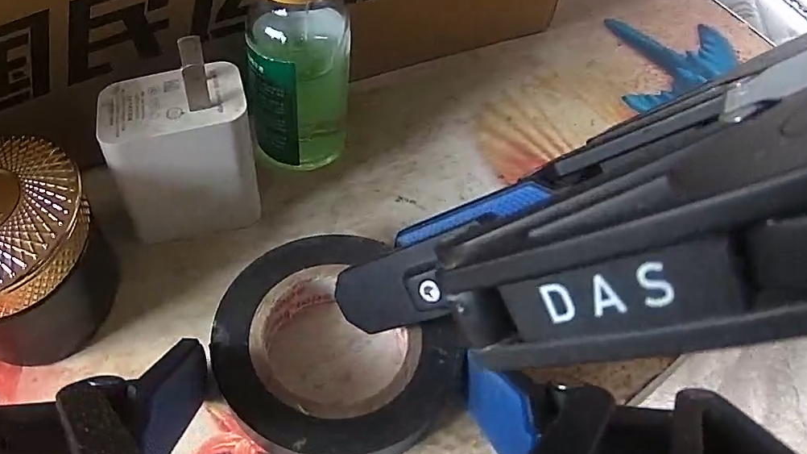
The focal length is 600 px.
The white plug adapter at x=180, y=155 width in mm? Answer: 42
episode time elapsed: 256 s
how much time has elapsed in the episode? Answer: 256 s have elapsed.
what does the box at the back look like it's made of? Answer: It looks like brown cardboard.
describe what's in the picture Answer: A black gripper marked DAS is over a roll of black tape on a patterned tabletop, with a white charger, a small bottle of green liquid, a gold-lidded jar and a box behind.
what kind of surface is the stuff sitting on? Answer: A light-coloured tabletop printed with sea-themed pictures such as a shell.
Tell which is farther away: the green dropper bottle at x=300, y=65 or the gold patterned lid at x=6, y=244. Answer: green dropper bottle
